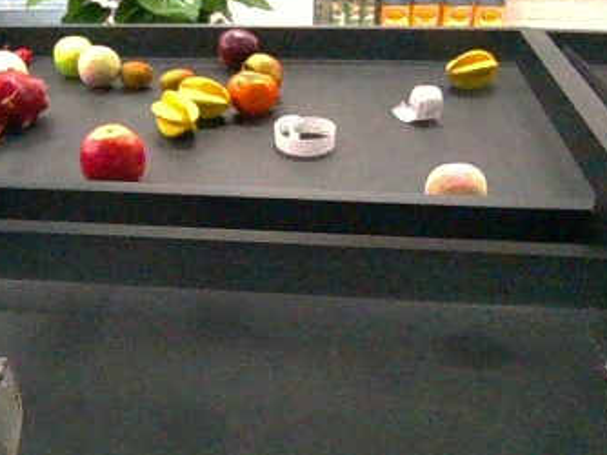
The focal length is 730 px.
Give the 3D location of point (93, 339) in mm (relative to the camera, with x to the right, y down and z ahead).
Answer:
(-224, 119, 759)

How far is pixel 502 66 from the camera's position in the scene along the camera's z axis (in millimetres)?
1509

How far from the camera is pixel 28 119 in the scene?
119.5 centimetres

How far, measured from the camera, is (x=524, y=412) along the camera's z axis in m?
0.69

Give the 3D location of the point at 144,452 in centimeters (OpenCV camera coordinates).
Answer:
(-14.2, 20.0, 63.7)

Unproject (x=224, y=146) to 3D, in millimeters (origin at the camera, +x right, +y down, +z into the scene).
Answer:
(-130, -133, 1179)

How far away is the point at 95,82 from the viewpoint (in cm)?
137.3

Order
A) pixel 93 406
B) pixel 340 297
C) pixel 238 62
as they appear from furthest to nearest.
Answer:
pixel 238 62 → pixel 340 297 → pixel 93 406

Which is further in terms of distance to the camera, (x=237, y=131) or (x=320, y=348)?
(x=237, y=131)

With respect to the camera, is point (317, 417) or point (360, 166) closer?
point (317, 417)

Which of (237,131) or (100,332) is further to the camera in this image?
(237,131)

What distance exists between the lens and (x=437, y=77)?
145.5 centimetres

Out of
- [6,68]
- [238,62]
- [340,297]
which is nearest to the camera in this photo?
[340,297]

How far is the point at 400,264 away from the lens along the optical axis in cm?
81.6

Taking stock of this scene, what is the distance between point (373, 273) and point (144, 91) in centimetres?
73.5

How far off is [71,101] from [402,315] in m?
0.82

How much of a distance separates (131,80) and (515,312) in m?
0.87

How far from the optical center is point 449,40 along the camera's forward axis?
153.6cm

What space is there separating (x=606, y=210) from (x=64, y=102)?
3.097 feet

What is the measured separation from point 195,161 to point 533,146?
1.783ft

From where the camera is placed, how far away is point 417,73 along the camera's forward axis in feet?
4.84

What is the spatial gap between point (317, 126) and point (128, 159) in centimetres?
32.7

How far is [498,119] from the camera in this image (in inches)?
50.60
